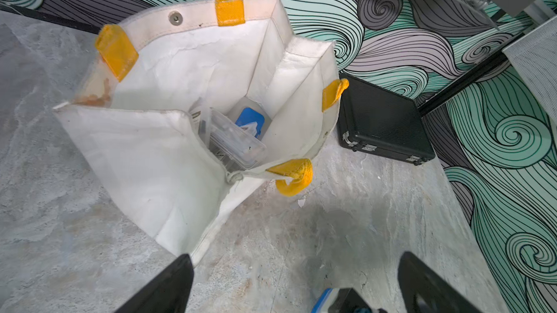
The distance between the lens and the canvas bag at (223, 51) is 313 mm.
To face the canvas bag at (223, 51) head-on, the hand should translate 107 mm to the left and 58 mm up.
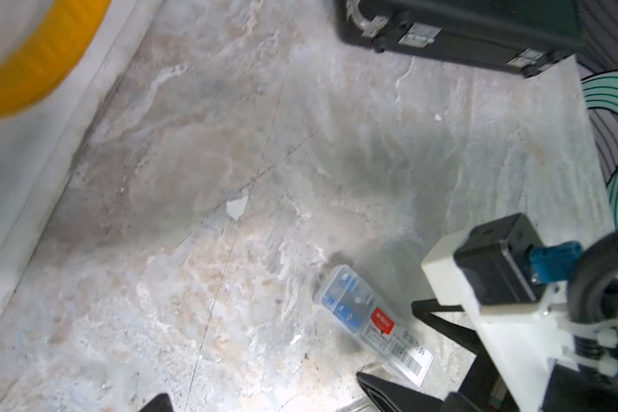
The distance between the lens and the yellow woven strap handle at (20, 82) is 114 mm.
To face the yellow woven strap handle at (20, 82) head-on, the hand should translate 115 mm to the left and 90 mm up.
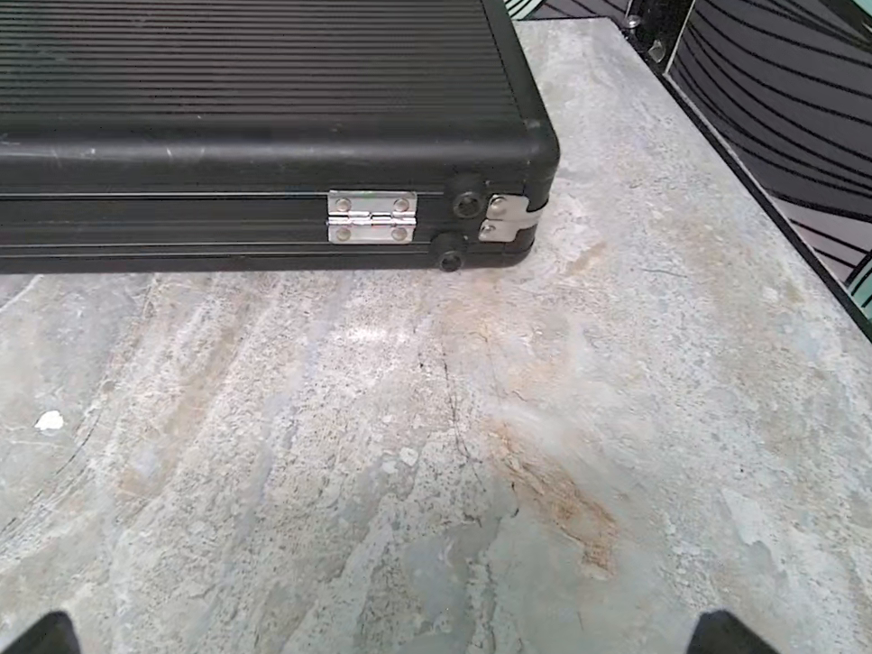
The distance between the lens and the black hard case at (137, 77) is 227 mm.
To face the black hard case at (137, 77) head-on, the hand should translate 89 mm to the left and 57 mm up.
